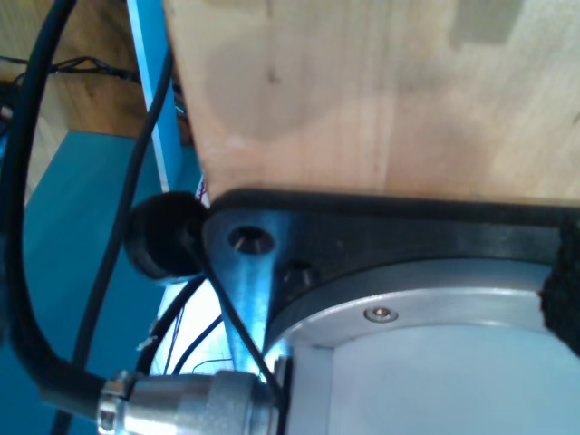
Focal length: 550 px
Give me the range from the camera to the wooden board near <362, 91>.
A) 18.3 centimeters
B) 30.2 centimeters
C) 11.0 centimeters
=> C
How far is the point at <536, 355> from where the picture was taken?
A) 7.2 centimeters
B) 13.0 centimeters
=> B
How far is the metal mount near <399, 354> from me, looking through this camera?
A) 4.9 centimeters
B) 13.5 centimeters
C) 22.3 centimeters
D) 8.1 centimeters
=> B
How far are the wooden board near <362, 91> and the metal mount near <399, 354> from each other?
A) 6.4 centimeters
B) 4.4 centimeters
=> A
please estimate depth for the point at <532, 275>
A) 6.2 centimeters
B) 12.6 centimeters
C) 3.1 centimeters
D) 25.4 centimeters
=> B
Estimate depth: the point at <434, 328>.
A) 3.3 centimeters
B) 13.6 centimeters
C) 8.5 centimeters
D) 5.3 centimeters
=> B
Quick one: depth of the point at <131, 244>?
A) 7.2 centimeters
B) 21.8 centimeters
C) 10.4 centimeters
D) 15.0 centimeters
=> D
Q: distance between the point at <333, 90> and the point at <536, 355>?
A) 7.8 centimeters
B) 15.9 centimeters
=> A
